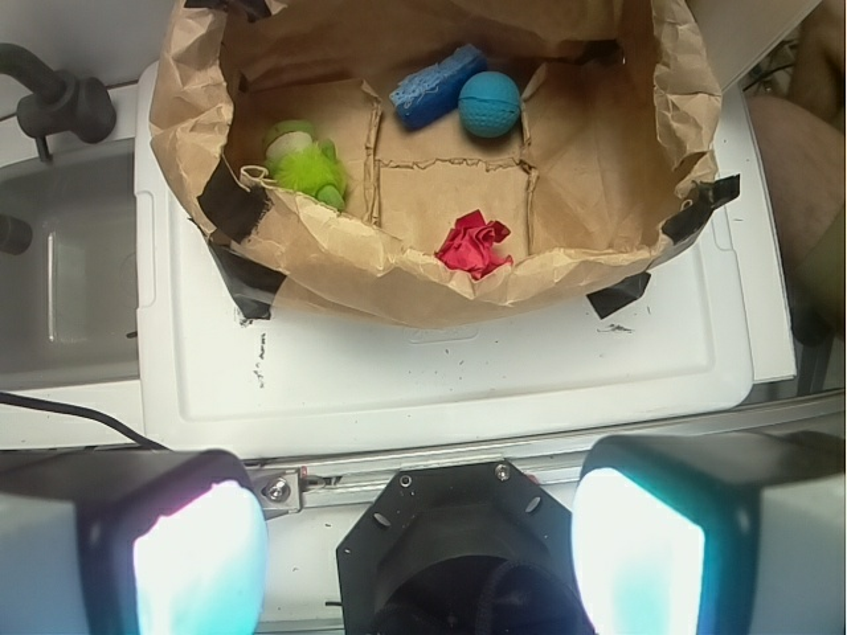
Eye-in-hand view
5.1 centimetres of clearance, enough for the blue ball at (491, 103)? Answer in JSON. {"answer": true}
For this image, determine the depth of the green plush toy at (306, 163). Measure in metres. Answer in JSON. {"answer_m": 0.269}
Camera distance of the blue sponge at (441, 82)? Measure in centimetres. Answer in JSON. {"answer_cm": 27.9}
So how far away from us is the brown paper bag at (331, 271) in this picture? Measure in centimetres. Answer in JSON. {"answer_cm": 18.0}
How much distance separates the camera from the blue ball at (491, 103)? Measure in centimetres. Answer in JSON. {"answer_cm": 26.5}
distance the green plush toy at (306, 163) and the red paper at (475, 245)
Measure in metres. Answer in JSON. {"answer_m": 0.116}
